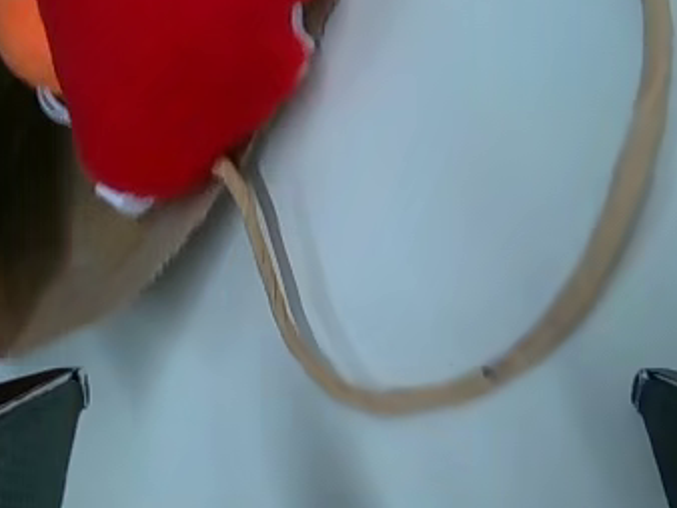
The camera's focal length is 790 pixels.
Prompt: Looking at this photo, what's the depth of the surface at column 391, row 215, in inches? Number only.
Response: 5.8

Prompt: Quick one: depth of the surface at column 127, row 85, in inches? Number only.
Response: 6.2

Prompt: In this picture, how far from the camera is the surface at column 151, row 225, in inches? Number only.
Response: 7.4

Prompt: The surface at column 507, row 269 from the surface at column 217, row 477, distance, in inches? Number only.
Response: 3.5

